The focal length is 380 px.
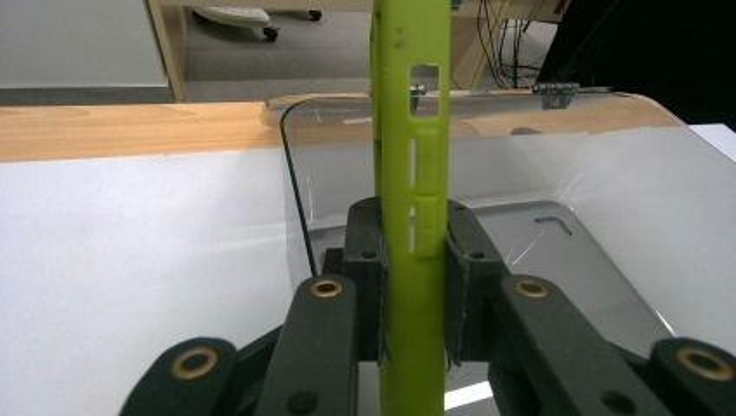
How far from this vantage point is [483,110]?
21.5cm

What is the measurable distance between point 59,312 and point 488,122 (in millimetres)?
255

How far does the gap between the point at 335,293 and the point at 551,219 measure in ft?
0.86

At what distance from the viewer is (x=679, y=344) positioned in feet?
0.20

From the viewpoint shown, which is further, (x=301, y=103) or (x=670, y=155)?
(x=670, y=155)

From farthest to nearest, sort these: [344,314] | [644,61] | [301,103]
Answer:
[644,61]
[301,103]
[344,314]

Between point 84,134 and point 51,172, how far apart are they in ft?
0.23

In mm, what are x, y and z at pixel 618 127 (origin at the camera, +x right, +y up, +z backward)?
(166, 53, -246)

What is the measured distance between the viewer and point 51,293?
19.6 centimetres

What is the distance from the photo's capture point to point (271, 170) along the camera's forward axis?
28.1 cm

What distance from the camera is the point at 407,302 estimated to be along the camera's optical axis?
0.297ft

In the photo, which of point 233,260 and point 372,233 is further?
point 233,260

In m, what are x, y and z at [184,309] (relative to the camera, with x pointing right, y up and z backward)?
(-0.098, -0.055, -0.201)

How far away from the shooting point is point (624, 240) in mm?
257

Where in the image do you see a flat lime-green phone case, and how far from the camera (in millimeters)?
(414, 174), 88 millimeters

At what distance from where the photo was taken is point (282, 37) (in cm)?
177.8

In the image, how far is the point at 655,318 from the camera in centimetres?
24.0

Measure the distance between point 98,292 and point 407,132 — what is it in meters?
0.20
